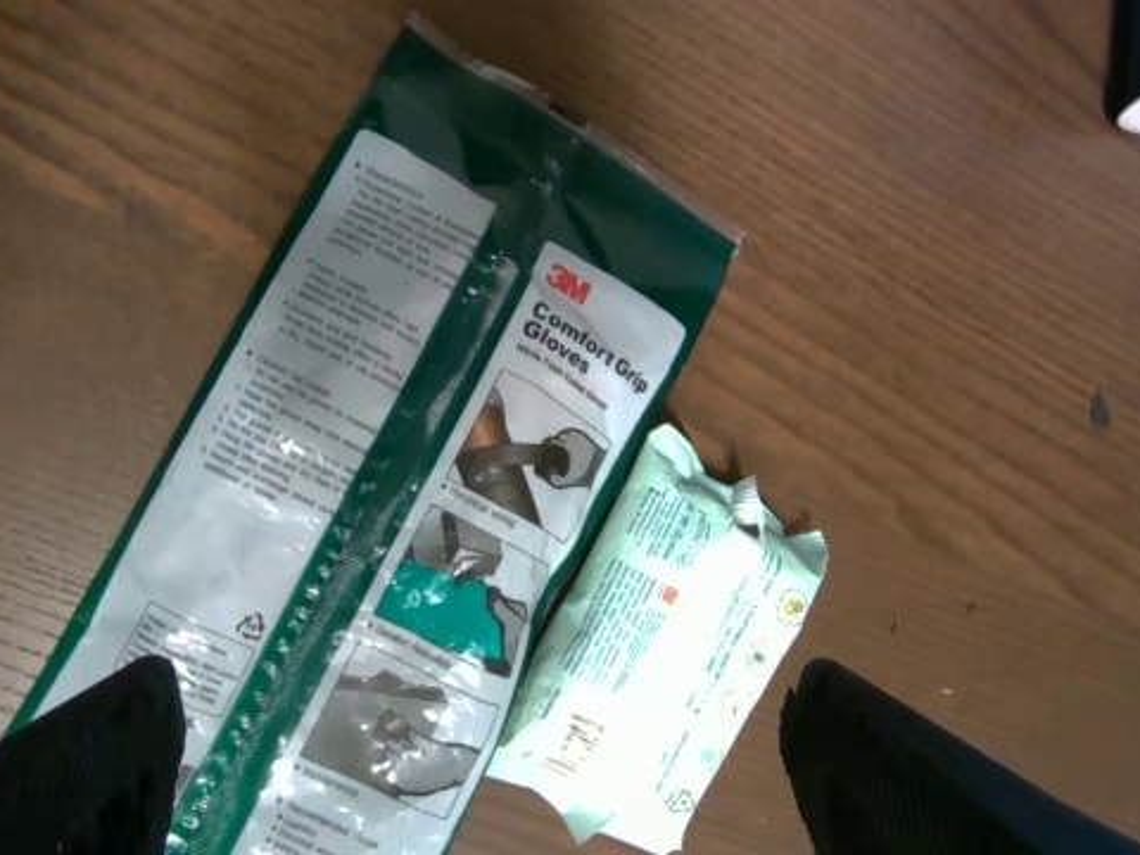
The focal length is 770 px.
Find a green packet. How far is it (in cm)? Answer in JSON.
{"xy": [381, 495], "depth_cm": 23.9}
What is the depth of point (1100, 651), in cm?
33.2
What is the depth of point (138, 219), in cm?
23.6
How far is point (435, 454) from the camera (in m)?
0.241
